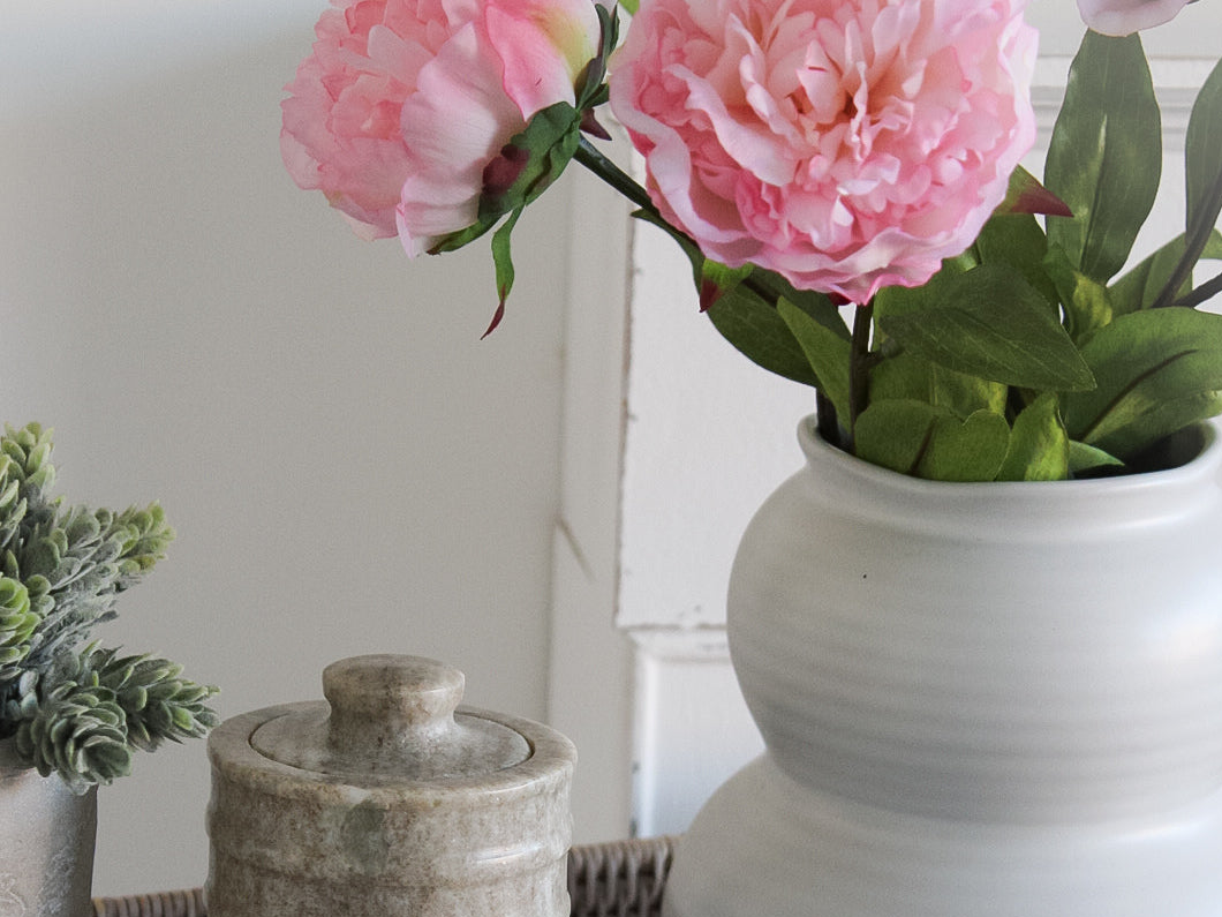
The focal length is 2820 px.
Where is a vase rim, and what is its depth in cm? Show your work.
Location: (1032, 489)
Edges: (805, 457), (1208, 480)
Apparent size = √((1208 - 805)² + (480 - 457)²) = 404 px
Actual size ≈ 11.3 cm
Depth = focal length · actual size / apparent size = 2820 · 11.3 / 404 = 78.9 cm
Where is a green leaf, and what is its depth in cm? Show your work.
Location: (1104, 156)
Edges: (1095, 277), (1116, 37)
Apparent size = √((1116 - 1095)² + (277 - 37)²) = 241 px
Actual size ≈ 6.8 cm
Depth = focal length · actual size / apparent size = 2820 · 6.8 / 241 = 79.6 cm
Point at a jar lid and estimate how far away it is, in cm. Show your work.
Location: (390, 726)
Edges: (257, 728), (532, 746)
Apparent size = √((532 - 257)² + (746 - 728)²) = 276 px
Actual size ≈ 7.4 cm
Depth = focal length · actual size / apparent size = 2820 · 7.4 / 276 = 75.6 cm
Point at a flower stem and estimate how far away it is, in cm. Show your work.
Location: (859, 368)
Edges: (853, 449), (865, 303)
Apparent size = √((865 - 853)² + (449 - 303)²) = 146 px
Actual size ≈ 4.1 cm
Depth = focal length · actual size / apparent size = 2820 · 4.1 / 146 = 79.2 cm
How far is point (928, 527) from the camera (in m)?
0.789
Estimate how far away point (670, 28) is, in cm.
69.4
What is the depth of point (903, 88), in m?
0.675
